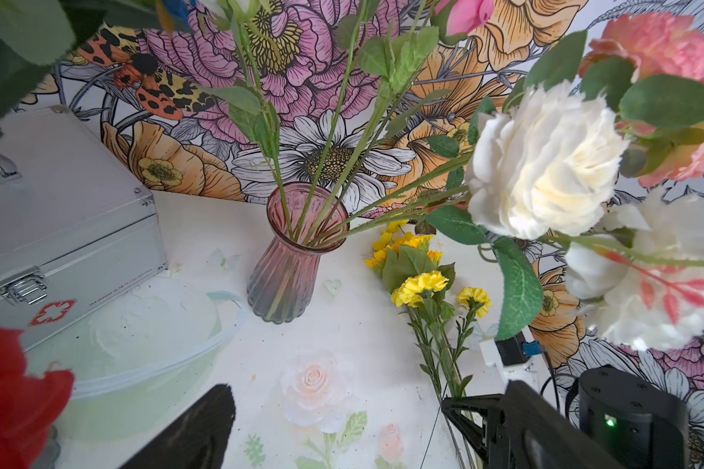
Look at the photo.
If you covered the left half of this photo with your hand, would most of the metal box seen at (70, 235) still be visible?
no

Does the metal box seen at (70, 235) appear somewhere other than right of the photo's centre?
yes

Are both of these false from the camera's view: 'the vase seen at (284, 273) is left of the gripper' and 'the gripper is right of the vase seen at (284, 273)'?
no

